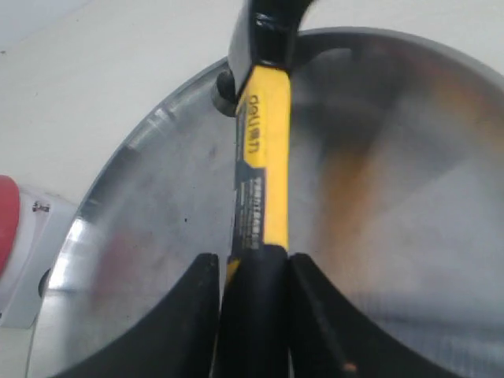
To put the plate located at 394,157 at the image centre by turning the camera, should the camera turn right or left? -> right
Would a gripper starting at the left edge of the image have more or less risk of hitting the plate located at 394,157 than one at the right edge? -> less
